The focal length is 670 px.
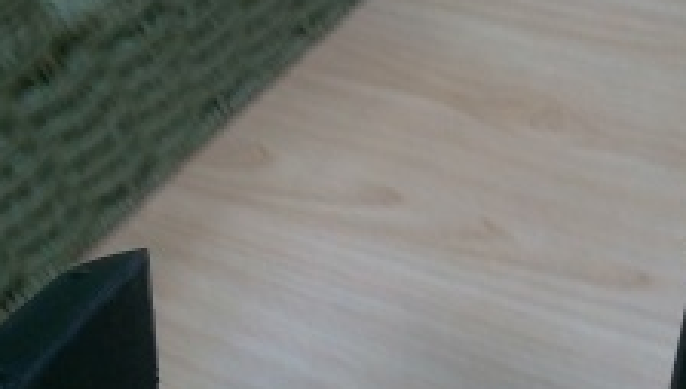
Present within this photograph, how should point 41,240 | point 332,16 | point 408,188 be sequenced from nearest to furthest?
point 41,240 → point 408,188 → point 332,16

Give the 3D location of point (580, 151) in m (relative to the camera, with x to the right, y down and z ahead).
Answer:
(0.084, -0.015, 0.237)

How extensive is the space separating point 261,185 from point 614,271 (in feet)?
0.388

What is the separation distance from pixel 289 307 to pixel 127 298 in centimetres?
12.3

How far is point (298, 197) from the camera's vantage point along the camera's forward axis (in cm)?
22.7

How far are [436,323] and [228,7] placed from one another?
12.3cm

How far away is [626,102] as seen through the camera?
25.3 cm

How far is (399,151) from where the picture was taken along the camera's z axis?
0.240 m

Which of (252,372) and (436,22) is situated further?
(436,22)

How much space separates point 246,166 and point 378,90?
0.199ft

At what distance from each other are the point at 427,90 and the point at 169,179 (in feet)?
0.334

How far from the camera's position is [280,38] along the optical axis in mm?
256

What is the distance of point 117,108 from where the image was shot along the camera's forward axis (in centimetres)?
20.2

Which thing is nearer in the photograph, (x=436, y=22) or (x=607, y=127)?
(x=607, y=127)

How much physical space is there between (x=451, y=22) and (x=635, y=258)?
0.422ft

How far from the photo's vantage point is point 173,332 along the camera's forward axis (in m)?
0.196

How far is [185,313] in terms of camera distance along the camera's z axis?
0.657 feet

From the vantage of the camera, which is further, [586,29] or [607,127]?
[586,29]

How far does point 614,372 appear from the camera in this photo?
0.185m

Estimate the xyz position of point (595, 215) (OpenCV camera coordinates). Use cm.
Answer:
(8.3, 0.7, 21.9)

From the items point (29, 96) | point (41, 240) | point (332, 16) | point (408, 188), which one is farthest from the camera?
point (332, 16)

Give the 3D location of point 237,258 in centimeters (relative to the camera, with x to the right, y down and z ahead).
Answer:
(-3.4, 2.1, 21.3)

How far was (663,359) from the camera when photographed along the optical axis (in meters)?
0.187
